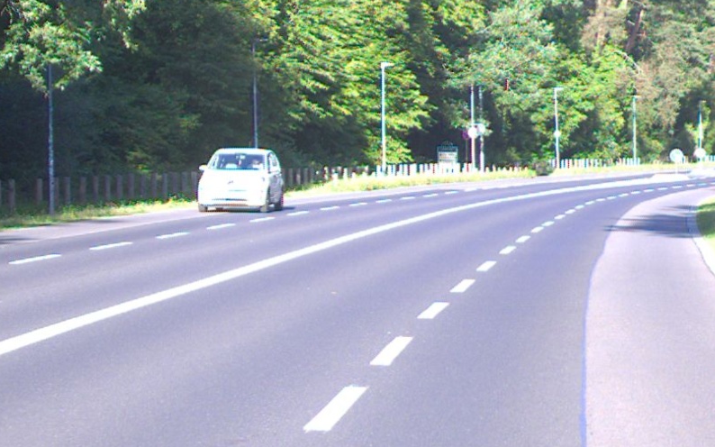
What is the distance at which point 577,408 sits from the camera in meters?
17.7

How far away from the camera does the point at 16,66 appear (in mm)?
71838

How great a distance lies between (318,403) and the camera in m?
17.8

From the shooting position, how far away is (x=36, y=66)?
71883mm
